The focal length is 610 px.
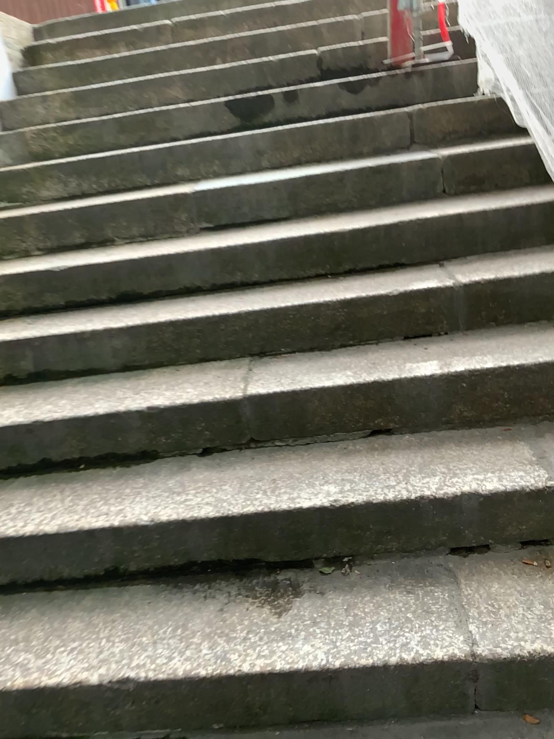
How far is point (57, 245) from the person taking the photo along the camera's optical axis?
106 inches

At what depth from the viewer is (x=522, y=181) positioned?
2512 millimetres

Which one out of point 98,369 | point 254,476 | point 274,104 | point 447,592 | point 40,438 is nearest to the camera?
point 447,592

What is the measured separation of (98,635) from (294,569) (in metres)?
0.51

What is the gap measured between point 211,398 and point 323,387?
347 mm

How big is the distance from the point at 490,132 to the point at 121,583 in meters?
2.38

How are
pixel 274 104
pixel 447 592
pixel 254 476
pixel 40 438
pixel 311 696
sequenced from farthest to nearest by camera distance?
pixel 274 104 → pixel 40 438 → pixel 254 476 → pixel 447 592 → pixel 311 696

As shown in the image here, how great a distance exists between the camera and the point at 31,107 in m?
3.59

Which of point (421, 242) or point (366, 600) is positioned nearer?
point (366, 600)

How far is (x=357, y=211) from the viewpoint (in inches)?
99.3

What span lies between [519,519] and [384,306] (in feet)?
2.65

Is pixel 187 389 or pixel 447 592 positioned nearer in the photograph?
pixel 447 592

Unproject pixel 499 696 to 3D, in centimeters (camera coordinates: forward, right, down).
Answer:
(132, 48, 72)

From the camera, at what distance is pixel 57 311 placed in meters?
2.43

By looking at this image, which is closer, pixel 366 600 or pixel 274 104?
pixel 366 600

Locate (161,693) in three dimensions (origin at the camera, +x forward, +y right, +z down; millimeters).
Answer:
(1378, -256, 743)

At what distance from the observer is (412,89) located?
3129mm

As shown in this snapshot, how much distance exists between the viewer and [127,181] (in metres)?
2.94

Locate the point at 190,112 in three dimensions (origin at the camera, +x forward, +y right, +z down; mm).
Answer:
(3312, -459, -1341)

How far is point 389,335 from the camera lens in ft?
6.78

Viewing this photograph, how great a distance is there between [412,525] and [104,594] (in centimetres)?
84

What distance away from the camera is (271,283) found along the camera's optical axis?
2.32 metres

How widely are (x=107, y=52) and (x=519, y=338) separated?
3.41 m
